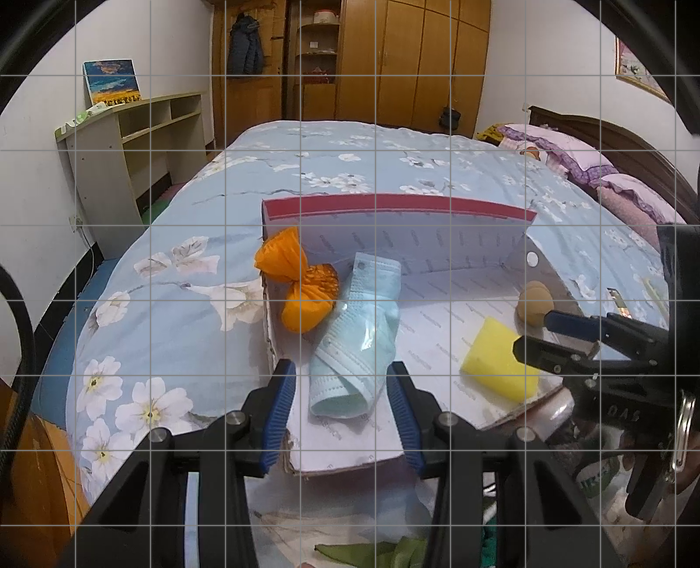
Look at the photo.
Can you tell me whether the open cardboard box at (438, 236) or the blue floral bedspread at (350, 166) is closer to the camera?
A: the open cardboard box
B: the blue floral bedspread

A

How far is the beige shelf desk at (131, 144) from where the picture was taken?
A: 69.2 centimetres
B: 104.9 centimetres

B

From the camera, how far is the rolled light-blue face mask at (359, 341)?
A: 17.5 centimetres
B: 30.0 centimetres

A

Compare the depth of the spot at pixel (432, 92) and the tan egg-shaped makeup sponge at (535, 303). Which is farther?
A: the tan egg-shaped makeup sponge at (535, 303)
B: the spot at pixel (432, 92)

B

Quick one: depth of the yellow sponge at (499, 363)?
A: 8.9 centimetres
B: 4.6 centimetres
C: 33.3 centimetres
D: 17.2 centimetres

D

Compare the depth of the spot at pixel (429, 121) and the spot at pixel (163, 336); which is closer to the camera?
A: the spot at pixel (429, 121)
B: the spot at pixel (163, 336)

B

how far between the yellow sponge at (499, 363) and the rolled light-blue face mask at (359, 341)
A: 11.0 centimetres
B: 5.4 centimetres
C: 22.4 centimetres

A

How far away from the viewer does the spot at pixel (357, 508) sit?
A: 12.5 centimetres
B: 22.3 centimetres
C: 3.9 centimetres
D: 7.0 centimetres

A

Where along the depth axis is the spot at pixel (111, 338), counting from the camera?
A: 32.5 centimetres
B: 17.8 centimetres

B

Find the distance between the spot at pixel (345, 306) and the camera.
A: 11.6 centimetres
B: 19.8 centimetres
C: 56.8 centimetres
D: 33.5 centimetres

B

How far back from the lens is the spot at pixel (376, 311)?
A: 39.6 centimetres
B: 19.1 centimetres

B

